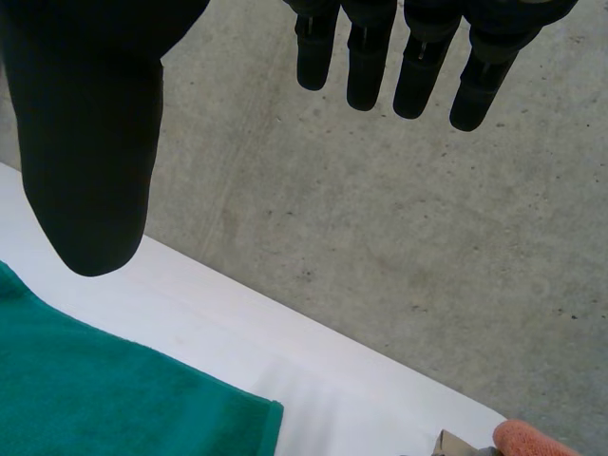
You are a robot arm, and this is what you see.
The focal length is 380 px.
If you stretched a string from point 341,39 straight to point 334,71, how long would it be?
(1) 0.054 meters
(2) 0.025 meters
1
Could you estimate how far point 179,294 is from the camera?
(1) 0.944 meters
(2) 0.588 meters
2
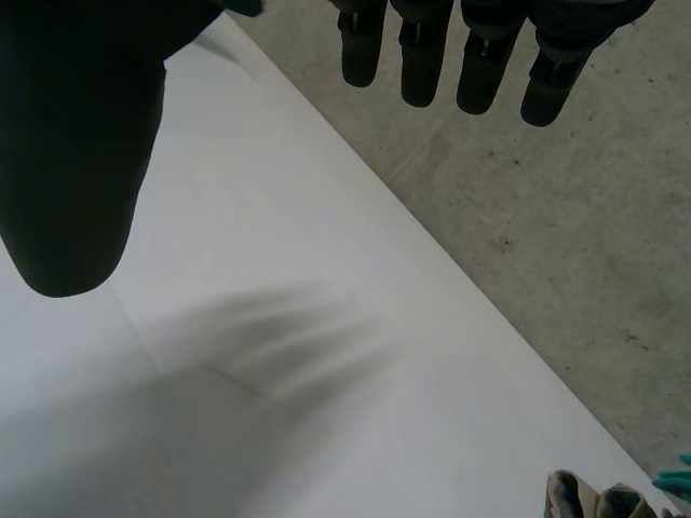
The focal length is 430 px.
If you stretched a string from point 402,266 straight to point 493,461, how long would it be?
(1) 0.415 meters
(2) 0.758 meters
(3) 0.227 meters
3
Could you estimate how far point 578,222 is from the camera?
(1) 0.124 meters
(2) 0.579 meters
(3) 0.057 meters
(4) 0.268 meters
2
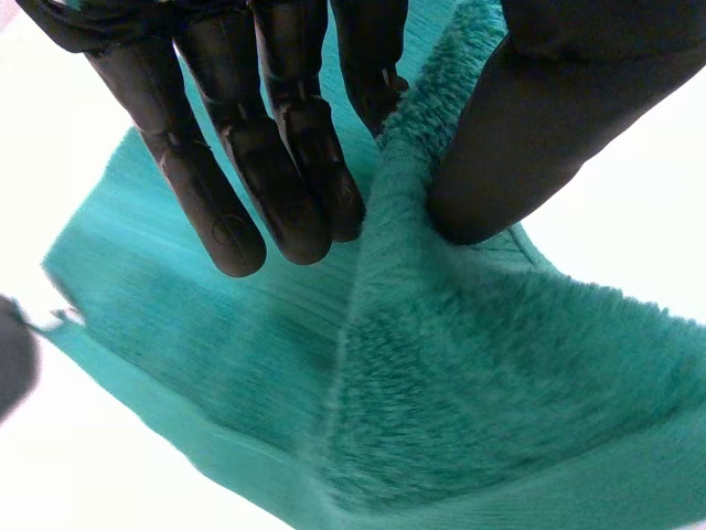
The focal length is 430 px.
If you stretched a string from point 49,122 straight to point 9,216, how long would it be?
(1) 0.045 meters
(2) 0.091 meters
2
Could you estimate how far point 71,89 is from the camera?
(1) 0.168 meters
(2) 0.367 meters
2
